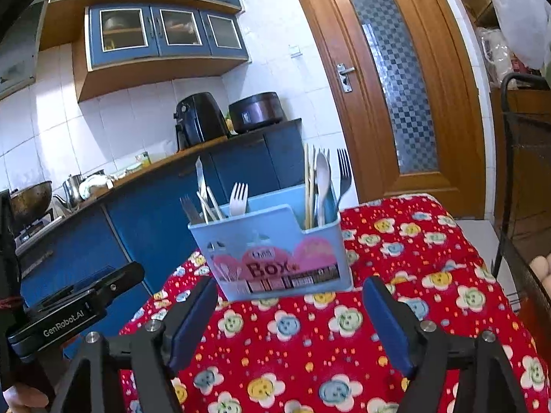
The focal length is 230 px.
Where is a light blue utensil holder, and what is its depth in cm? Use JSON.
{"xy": [261, 253], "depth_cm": 26.9}
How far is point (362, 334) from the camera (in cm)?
21.4
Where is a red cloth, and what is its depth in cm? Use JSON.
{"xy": [293, 371], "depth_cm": 19.9}
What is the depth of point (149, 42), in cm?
72.1
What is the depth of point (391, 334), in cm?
7.5
